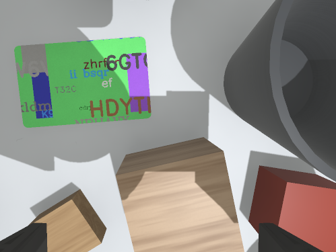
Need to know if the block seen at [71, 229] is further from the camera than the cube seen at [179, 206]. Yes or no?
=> Yes
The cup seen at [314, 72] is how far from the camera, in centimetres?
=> 18.9 cm or so.
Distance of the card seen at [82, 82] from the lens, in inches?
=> Maybe 7.3 in.
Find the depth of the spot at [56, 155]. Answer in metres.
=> Maybe 0.190 m.
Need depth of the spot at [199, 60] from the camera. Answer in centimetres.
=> Depth: 19.0 cm.
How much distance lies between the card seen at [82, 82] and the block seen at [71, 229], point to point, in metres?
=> Somewhere around 0.094 m.
